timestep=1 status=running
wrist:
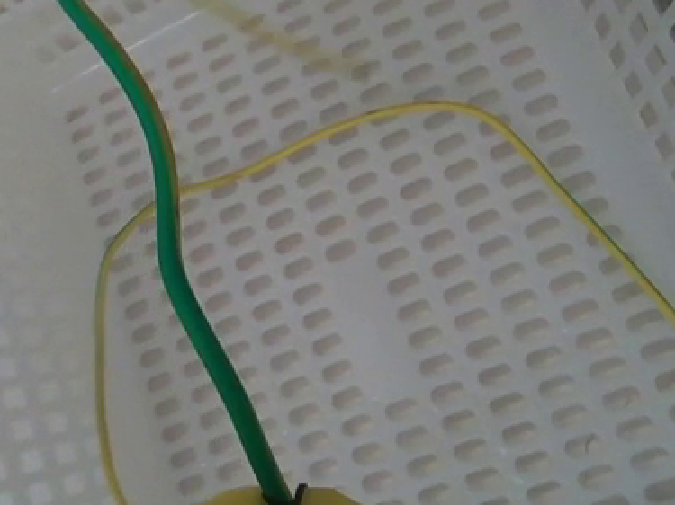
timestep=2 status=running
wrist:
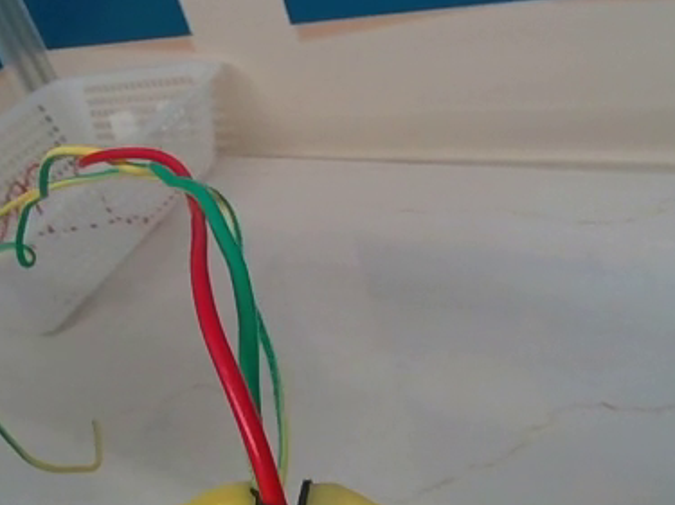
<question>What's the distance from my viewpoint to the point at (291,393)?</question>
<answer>About 17.8 inches</answer>
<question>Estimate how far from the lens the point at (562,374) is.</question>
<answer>About 16.2 inches</answer>
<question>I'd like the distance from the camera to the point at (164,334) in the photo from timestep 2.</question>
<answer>About 21.0 inches</answer>
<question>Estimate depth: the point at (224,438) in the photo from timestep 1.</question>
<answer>About 9.4 inches</answer>
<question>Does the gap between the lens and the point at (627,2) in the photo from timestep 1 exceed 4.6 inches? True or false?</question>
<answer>True</answer>
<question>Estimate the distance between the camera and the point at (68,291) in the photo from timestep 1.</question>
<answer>About 9.9 inches</answer>
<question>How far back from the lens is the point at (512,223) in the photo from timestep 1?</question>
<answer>About 9.2 inches</answer>
